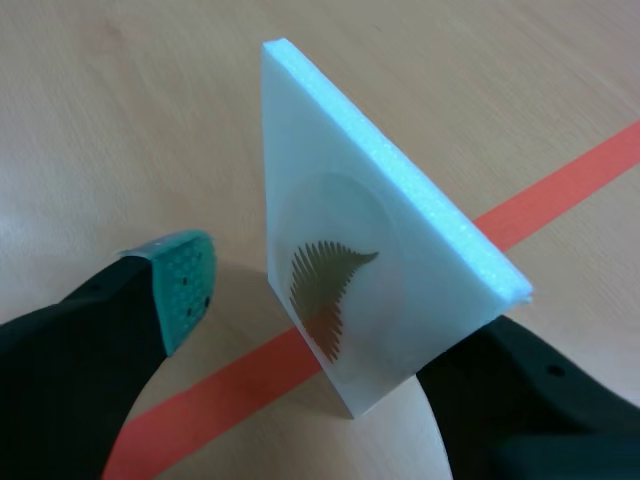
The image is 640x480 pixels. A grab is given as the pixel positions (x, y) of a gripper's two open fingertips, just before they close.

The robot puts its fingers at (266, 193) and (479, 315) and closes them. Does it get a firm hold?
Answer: No

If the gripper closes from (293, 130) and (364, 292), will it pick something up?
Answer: No

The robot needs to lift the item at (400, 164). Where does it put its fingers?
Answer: [[258, 115], [468, 388]]

